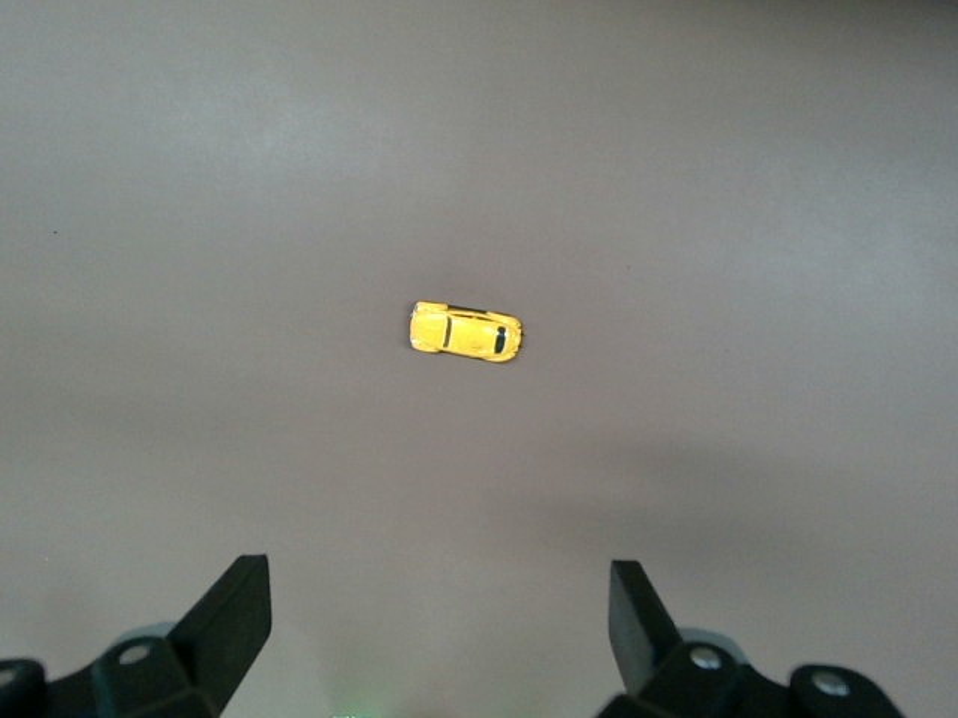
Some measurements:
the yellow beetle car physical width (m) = 0.05
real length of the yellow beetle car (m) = 0.11
